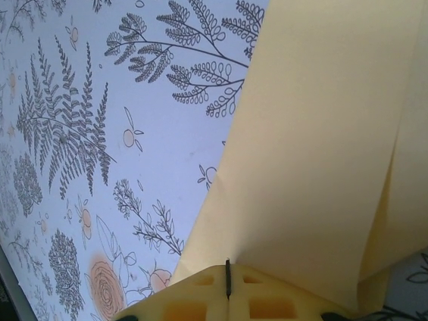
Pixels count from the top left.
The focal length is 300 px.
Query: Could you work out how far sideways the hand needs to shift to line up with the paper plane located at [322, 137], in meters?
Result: Right by 0.021 meters.
